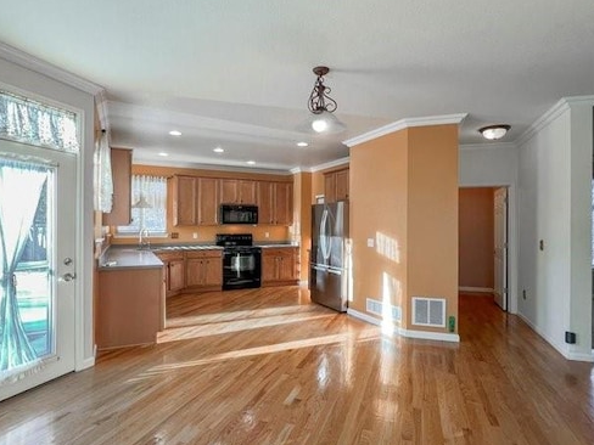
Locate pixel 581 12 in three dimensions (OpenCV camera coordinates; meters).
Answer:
(1.60, -1.18, 2.00)

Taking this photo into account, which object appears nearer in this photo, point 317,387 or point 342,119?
point 317,387

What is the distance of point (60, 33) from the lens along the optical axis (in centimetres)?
230

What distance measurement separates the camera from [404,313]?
411 centimetres

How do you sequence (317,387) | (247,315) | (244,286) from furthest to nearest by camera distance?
(244,286) > (247,315) > (317,387)

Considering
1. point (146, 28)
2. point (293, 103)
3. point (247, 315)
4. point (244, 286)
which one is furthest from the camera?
point (244, 286)

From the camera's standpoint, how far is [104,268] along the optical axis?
3667 mm

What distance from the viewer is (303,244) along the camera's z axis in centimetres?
770

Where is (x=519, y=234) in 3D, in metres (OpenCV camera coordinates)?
(3.21, 0.17, 5.07)

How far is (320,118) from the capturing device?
2.75 meters

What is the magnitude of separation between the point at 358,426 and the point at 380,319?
2.32 m

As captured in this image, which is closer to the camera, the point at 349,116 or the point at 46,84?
the point at 46,84

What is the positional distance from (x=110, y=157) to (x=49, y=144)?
173 cm

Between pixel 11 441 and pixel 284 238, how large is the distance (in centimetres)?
636

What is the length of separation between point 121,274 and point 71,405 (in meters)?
1.45

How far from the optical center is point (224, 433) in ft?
7.20

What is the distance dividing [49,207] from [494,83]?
3878 millimetres

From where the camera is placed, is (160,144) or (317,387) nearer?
(317,387)

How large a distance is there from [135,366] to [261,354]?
1175 mm

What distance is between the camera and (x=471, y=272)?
6821 millimetres

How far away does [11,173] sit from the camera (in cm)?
264

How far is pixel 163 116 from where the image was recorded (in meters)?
4.14

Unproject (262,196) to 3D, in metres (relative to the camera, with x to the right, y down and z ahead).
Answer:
(-0.75, -0.56, 7.66)
